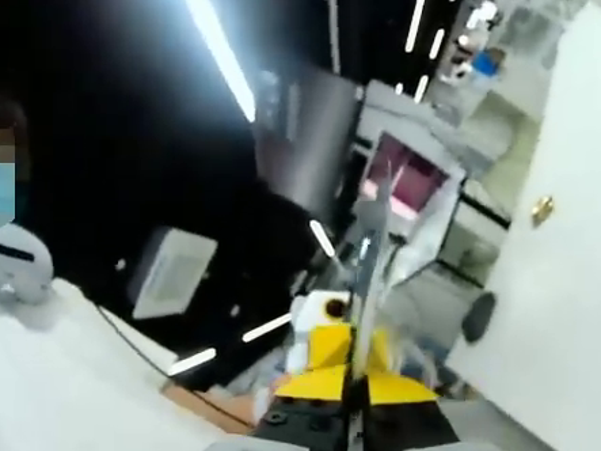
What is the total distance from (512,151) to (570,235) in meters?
3.34

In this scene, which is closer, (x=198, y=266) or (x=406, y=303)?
(x=406, y=303)

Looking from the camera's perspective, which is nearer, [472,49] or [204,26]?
[204,26]

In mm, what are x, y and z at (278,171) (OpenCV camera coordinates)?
(-85, -201, 1075)

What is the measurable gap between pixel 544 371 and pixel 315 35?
11.643ft

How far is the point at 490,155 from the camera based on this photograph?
116.93 inches

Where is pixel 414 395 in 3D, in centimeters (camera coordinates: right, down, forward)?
(3.4, 5.4, 7.5)

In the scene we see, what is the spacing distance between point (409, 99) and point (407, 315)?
374.4cm

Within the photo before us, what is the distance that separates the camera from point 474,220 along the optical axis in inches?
70.87

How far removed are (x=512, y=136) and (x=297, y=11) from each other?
285.1 cm

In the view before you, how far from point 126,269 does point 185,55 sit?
1.92 meters

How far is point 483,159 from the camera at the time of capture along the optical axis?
3.21 m

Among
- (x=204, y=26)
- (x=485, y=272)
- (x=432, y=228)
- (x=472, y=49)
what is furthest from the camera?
(x=472, y=49)

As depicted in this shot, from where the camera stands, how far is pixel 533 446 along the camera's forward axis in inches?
5.90

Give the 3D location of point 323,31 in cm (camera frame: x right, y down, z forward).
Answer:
(16.6, -231.2, 287.9)

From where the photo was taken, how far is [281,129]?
2.824 feet

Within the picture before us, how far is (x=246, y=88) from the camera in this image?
225.8cm

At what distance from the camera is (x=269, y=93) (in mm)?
765

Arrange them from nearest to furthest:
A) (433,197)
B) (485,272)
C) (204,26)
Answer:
(433,197) → (204,26) → (485,272)

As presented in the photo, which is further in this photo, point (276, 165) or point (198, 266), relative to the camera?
point (198, 266)

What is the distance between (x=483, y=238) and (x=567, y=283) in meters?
1.82

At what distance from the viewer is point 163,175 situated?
2.33m

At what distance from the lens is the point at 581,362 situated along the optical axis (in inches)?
5.80
